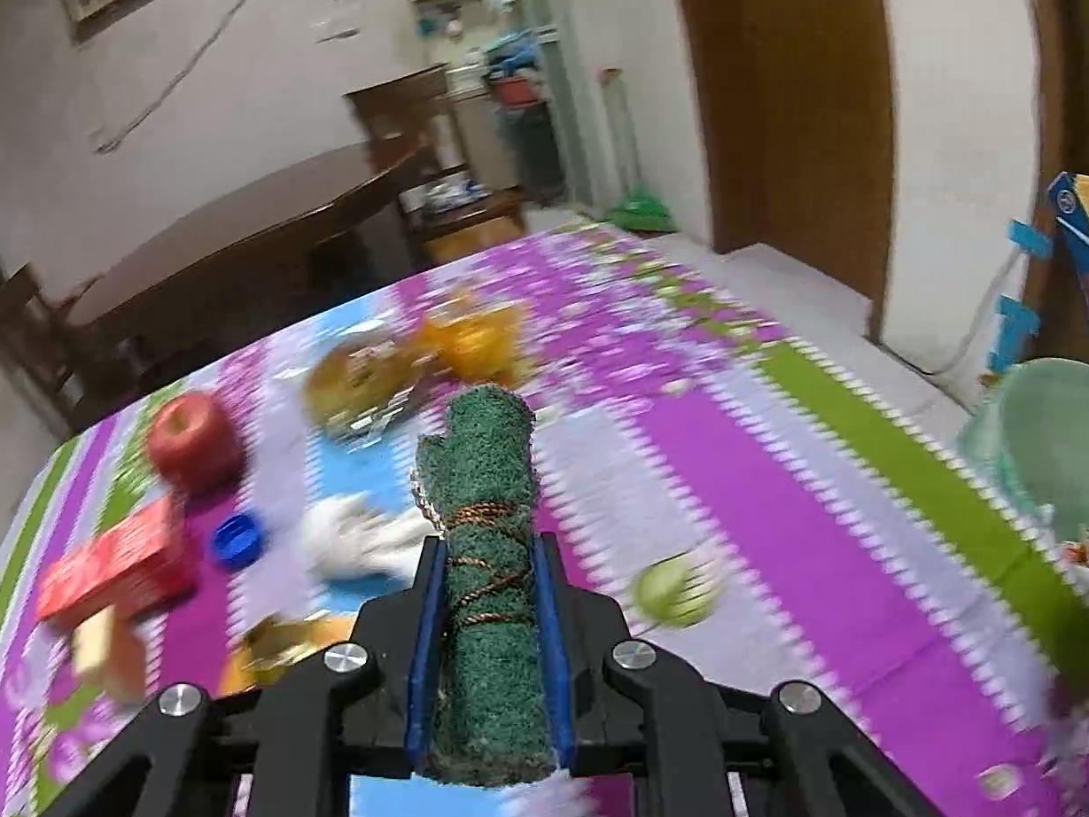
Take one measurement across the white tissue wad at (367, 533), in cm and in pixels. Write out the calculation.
True size ≈ 3.7 cm
Endpoints: (365, 576), (369, 503)
Size in pixels = √((369 − 365)² + (576 − 503)²) = 73 px
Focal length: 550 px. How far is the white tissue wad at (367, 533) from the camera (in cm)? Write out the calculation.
Depth = focal length × true size ÷ size in pixels = 550 × 3.7 ÷ 73 = 27.9 cm
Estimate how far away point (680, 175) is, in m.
2.096
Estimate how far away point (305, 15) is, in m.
1.619
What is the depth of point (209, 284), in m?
1.056
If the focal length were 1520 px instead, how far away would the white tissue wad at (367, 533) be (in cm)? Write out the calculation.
Depth = focal length × true size ÷ size in pixels = 1520 × 3.7 ÷ 73 = 77.0 cm
